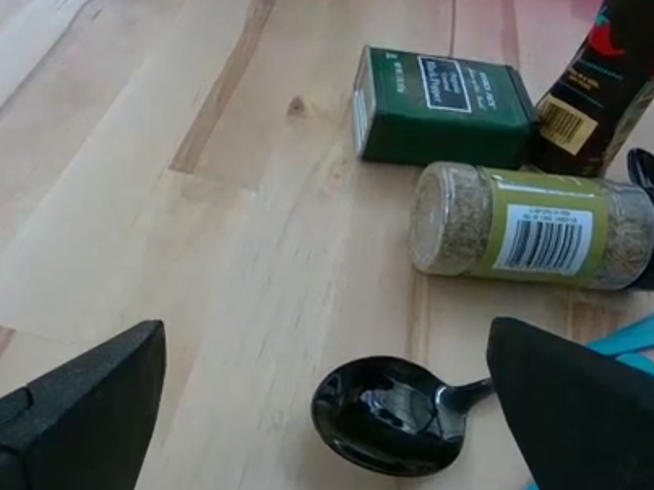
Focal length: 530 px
**Question:** Tapping the green box seen at <438, 101> on its right edge sends it which way, away from the centre or toward the centre of the image?
**Answer:** toward the centre

**Question:** Suppose someone at the camera is told the herb jar seen at <536, 232> is leftward of the yellow-lidded jar seen at <641, 49>. Were they told the truth?
**Answer:** yes

**Question:** If every pixel's x were replaced by width minus x, which side would the yellow-lidded jar seen at <641, 49> land on, right or left?
**Answer:** left

**Question:** Assuming x increases rightward, does the herb jar seen at <536, 232> have a smaller x-coordinate than the image's centre pixel?
**Answer:** no

